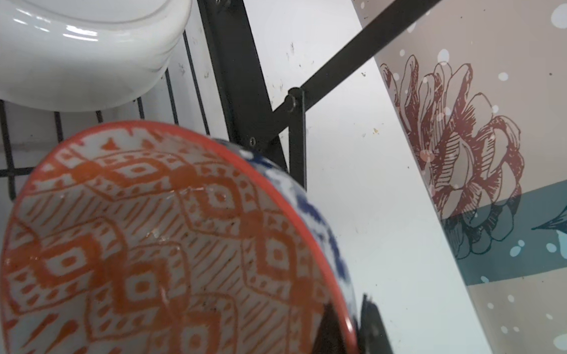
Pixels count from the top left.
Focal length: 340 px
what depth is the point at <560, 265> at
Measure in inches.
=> Approximately 13.4 in
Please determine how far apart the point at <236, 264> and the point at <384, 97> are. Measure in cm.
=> Approximately 30.7 cm
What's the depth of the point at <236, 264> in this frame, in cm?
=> Approximately 14.8 cm
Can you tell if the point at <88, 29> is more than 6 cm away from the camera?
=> Yep
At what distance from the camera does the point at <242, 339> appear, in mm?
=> Approximately 147 mm
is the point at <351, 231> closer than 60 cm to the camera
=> Yep
